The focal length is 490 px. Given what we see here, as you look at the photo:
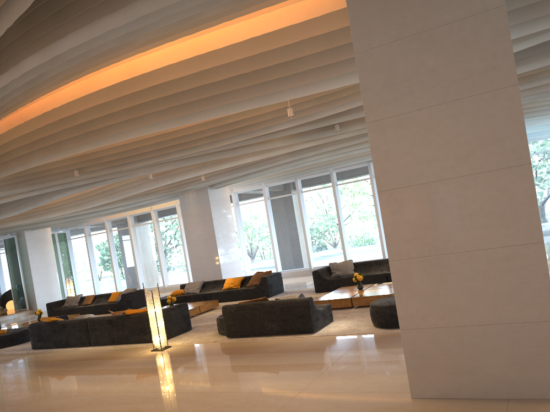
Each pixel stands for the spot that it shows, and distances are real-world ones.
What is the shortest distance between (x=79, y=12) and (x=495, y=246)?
3850 mm

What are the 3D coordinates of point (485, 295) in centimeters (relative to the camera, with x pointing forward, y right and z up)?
(394, 174, -74)

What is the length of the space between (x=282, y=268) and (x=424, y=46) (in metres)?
14.6

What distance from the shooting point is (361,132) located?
10.7m

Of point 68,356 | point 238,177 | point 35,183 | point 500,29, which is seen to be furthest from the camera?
point 238,177

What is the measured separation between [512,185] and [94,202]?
560 inches

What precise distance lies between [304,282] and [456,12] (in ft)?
39.3

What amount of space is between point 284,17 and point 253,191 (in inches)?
523

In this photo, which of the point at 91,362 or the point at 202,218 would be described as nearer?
the point at 91,362

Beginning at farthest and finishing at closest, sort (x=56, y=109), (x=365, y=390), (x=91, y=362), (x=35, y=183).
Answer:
(x=35, y=183) → (x=91, y=362) → (x=56, y=109) → (x=365, y=390)

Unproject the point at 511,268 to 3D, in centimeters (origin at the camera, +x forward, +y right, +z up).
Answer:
(384, 190, -50)

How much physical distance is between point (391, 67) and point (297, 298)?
14.3 feet

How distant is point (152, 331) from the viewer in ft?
27.6

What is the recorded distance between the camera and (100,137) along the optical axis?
780cm

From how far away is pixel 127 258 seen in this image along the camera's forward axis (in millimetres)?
21890

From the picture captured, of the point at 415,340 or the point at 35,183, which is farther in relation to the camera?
the point at 35,183

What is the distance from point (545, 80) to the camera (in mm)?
8527

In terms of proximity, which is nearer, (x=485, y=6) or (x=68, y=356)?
(x=485, y=6)

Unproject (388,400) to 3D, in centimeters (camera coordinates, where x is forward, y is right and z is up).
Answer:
(429, 103, -176)

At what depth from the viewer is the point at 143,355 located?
816cm

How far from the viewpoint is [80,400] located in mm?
6070

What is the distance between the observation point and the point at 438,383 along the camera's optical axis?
13.5 feet

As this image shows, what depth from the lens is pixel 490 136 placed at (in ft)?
12.8
